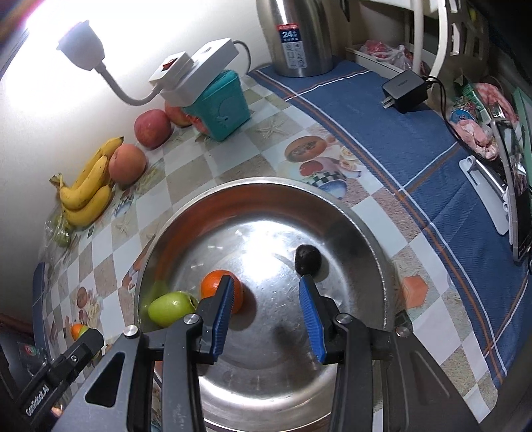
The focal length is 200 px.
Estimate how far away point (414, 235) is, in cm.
15.8
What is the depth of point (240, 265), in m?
0.196
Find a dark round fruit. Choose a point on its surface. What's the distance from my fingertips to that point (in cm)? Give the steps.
Where the fingertips would meet: at (266, 284), depth ≈ 12.9 cm
Dark round fruit: at (307, 263), depth ≈ 15.9 cm
Forward = object depth - fingertip depth = 15.9 - 12.9 = 3.0 cm
Right of the fingertips ≈ 3.3 cm
Down from the fingertips ≈ -0.9 cm
Total distance = √(forward² + right² + down²) = √(3.0² + 3.3² + (-0.9)²) = 4.5 cm
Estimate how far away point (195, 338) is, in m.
0.069
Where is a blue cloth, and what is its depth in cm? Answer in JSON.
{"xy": [411, 150], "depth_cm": 19.3}
